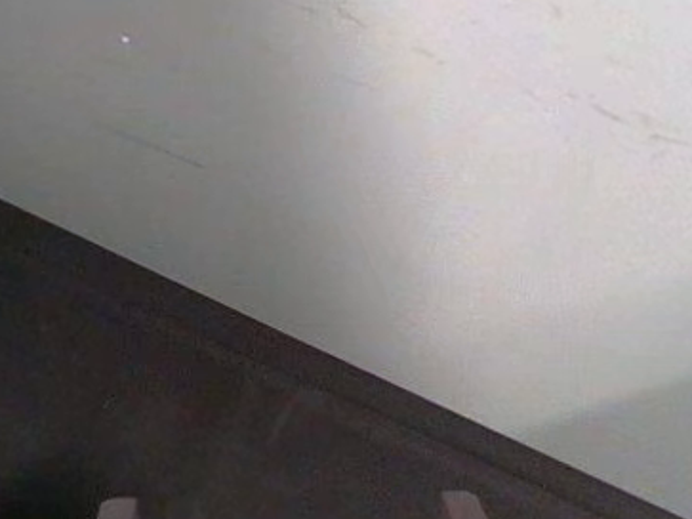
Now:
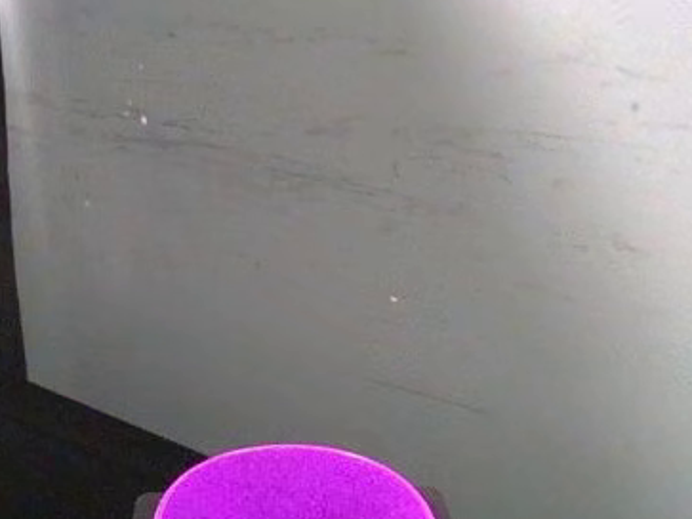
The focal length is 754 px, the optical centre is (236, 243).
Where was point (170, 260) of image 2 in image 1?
out of view
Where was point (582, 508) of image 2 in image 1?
[266, 260]
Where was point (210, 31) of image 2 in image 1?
out of view
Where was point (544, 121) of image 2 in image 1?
out of view
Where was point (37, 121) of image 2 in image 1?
out of view
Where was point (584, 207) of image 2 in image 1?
out of view
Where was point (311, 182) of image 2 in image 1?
out of view
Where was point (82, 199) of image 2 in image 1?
out of view
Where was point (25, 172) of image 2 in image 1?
out of view
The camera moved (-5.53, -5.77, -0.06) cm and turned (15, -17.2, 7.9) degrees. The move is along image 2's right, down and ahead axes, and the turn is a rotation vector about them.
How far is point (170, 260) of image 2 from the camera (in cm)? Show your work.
Match in image 1: out of view, so can't triangulate
Depth by eye ≈ 90.3 cm
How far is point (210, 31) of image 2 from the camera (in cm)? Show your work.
Match in image 1: out of view, so can't triangulate
Depth by eye ≈ 81.6 cm
